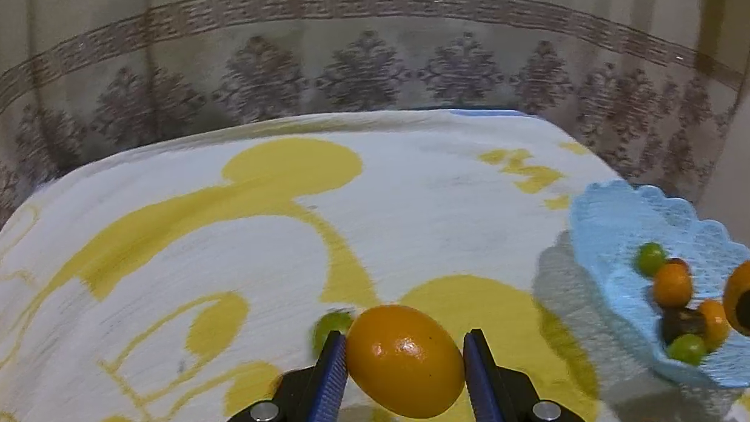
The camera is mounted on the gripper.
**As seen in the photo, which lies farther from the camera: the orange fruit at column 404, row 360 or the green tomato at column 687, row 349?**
the green tomato

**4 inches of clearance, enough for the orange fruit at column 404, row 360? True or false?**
true

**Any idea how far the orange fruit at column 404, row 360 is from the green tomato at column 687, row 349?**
about 7.7 inches

